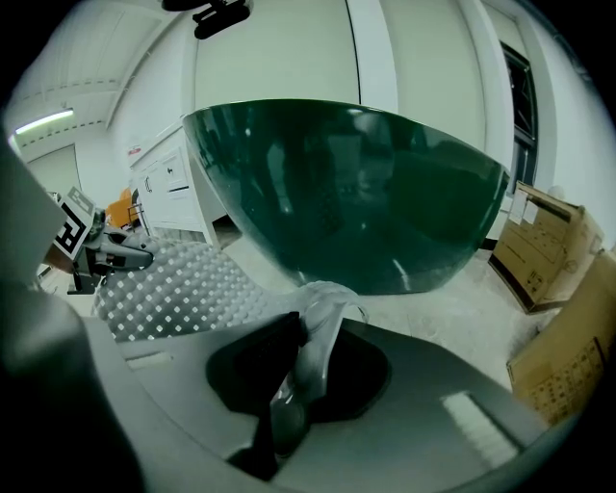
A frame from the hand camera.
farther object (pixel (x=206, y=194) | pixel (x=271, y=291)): pixel (x=206, y=194)
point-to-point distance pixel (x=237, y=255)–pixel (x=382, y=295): 63.7 cm
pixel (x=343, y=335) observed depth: 7.6 cm
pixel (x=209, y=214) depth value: 74.5 cm
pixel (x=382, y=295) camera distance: 44.7 cm
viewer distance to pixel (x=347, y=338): 7.2 cm
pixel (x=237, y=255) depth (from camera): 65.6 cm
